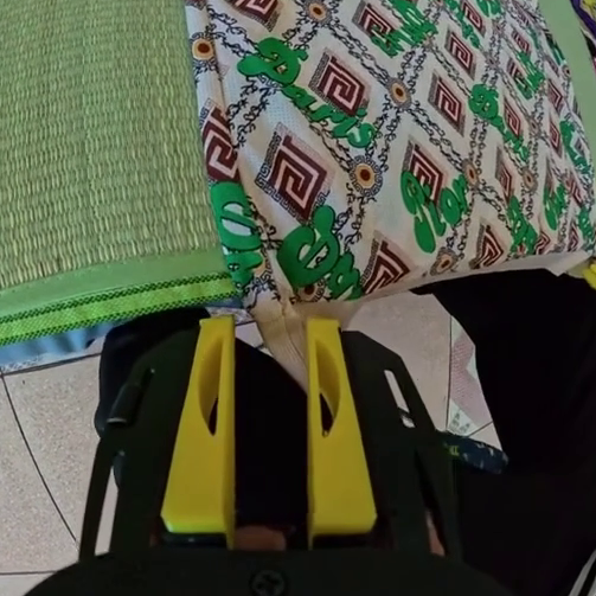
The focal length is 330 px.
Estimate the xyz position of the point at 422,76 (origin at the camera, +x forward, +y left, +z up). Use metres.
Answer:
(0.296, -0.132, 0.233)

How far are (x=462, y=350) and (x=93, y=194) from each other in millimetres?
1468

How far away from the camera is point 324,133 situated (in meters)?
0.248

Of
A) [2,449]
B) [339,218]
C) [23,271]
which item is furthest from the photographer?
[2,449]

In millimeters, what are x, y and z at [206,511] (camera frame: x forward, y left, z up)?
(57, 18, -43)

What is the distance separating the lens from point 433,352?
4.184ft

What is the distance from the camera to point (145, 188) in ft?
0.658

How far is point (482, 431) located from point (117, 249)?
1.797m

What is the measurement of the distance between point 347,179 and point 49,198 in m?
0.217

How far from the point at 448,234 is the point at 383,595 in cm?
30.5

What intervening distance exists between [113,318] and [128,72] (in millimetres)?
179

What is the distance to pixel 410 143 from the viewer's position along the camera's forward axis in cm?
28.3

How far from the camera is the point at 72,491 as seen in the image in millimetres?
767

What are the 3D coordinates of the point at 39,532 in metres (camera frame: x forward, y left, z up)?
(0.703, 0.853, -0.759)

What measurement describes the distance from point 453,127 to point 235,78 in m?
0.227

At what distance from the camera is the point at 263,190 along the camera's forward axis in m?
0.225

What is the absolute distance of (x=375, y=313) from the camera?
112.8 centimetres

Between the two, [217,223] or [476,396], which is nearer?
[217,223]

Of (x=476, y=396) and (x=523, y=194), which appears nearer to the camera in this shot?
(x=523, y=194)

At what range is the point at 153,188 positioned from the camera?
0.666 feet

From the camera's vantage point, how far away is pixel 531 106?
379 millimetres

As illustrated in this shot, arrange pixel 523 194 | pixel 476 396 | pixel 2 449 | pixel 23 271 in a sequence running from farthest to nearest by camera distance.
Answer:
pixel 476 396 → pixel 2 449 → pixel 523 194 → pixel 23 271

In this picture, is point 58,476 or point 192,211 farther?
point 58,476
